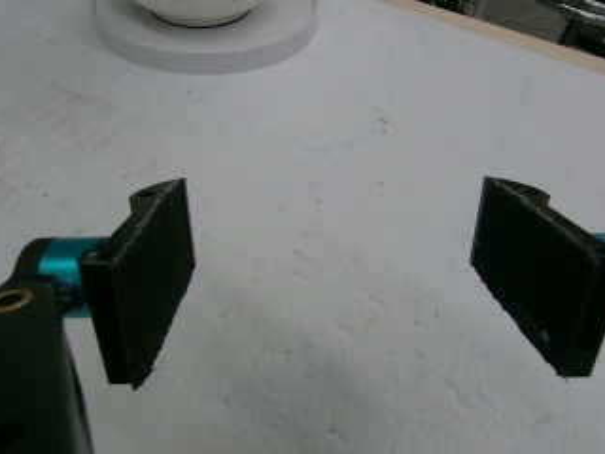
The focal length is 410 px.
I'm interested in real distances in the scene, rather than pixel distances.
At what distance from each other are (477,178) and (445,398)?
12.2cm

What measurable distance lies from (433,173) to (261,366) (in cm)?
13.7

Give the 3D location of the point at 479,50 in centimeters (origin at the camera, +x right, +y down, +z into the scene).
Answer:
(13.3, -13.3, 30.9)

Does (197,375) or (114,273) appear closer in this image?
(114,273)

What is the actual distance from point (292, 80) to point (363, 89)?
47mm

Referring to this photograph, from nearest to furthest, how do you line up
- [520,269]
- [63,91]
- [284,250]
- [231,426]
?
[520,269], [231,426], [284,250], [63,91]

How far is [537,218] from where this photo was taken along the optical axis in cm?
8.7

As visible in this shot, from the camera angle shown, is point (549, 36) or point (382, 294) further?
point (549, 36)

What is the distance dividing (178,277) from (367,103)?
194mm

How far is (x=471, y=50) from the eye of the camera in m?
0.31

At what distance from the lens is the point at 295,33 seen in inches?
11.24

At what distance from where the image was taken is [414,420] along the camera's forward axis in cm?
14.2

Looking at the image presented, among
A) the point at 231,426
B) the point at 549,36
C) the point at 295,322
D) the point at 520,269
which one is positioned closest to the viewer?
the point at 520,269

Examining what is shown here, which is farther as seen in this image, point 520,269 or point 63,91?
point 63,91

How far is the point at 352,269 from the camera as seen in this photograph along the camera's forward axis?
180 millimetres

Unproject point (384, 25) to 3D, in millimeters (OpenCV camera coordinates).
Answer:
(65, -160, 325)

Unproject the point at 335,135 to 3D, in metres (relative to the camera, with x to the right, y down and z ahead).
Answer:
(0.019, -0.053, 0.236)

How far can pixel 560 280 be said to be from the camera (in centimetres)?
8.1

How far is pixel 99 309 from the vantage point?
2.95 inches

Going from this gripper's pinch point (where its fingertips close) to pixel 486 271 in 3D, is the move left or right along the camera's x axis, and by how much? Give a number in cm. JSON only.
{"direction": "right", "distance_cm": 4.0}

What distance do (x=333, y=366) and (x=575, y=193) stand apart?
0.538ft

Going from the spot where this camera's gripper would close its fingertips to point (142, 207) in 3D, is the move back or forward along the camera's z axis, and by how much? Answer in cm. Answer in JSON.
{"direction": "back", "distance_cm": 2.1}

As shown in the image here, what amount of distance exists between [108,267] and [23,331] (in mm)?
17

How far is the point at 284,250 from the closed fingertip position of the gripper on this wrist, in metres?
0.07

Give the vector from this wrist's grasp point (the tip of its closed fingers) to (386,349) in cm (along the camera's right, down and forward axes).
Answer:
(2.4, 4.0, 4.5)

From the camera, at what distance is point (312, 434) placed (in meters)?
0.14

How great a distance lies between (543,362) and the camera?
15.8 cm
